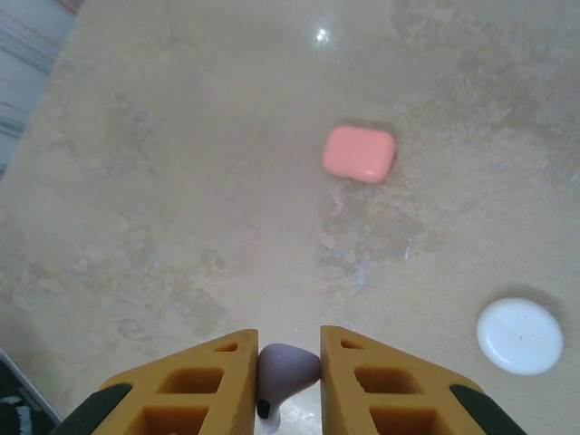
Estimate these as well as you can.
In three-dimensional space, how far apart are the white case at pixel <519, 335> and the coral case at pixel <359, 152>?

6.9 in.

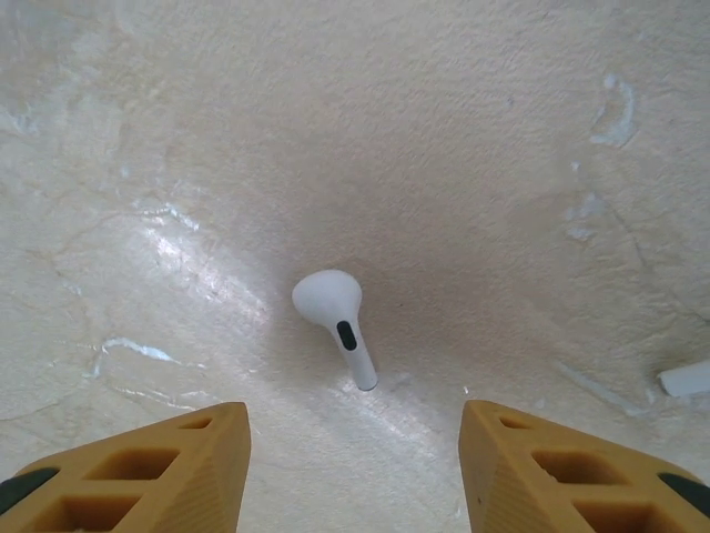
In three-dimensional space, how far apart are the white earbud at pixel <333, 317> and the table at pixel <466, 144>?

2.0 in.

